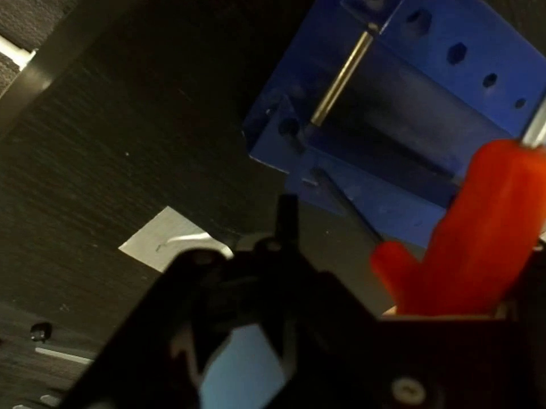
[request] how far away is the orange-red handle at x=496, y=227 from the camera in this shot
[reply] 10.8 cm
